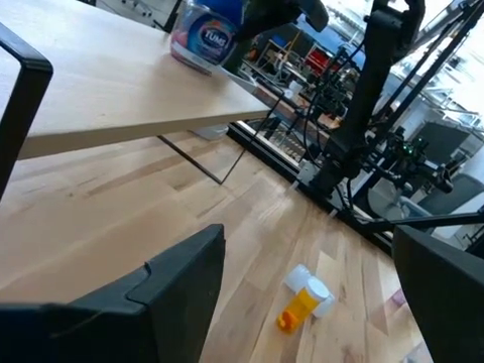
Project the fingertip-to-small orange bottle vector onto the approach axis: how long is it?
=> 0.171 m.
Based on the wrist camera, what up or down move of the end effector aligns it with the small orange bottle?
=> 0.160 m down.
